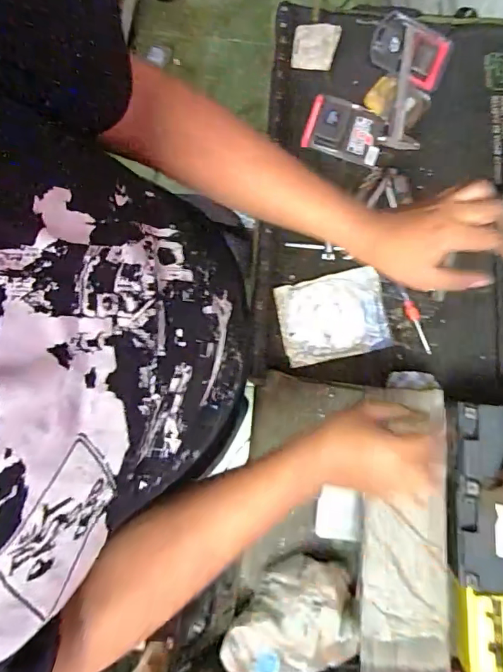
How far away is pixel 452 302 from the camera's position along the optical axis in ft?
2.25

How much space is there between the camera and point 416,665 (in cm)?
63.6

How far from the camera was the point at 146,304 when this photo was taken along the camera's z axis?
33.5cm

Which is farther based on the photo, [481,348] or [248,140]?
[481,348]

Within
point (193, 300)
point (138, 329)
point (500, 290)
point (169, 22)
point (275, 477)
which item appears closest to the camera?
point (138, 329)

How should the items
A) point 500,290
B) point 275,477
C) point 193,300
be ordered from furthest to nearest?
point 500,290 → point 275,477 → point 193,300

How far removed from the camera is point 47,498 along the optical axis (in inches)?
11.04

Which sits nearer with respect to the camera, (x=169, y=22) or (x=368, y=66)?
(x=368, y=66)

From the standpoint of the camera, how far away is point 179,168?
42.3 cm

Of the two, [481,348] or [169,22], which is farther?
[169,22]

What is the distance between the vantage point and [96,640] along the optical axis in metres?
0.42

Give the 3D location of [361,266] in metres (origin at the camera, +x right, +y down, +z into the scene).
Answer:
(0.176, -0.117, 0.694)

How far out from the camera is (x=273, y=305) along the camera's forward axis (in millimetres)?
712

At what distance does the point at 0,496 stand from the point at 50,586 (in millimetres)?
74

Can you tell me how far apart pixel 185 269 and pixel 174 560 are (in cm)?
23.7

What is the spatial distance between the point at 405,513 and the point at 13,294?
55.4cm

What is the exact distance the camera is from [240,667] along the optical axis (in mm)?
680

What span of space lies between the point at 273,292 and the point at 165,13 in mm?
1377

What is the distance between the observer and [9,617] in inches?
11.09

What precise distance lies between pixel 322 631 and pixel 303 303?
1.360ft

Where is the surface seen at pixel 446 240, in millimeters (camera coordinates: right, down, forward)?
(176, -89, 385)

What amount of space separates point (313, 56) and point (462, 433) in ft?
2.08

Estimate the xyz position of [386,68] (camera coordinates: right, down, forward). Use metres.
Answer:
(0.235, -0.467, 0.691)
